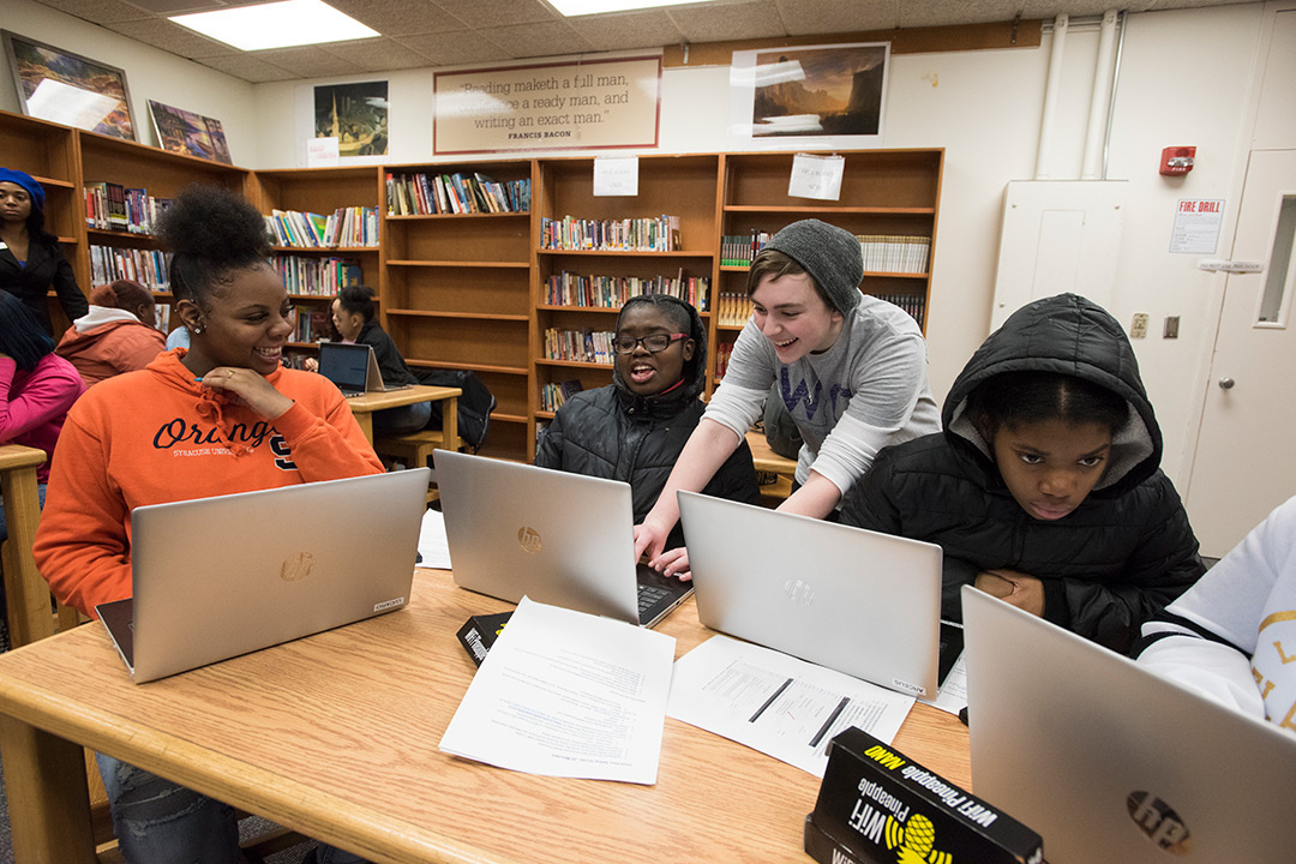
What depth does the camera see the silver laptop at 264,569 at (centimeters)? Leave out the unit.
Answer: 87
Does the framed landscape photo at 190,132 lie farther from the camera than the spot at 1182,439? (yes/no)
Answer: yes
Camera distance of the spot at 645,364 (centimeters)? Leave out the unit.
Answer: 155
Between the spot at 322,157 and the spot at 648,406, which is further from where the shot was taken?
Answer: spot at 322,157
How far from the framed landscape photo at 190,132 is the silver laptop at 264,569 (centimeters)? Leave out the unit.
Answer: 387
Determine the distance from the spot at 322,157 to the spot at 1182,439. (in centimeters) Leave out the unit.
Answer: 410
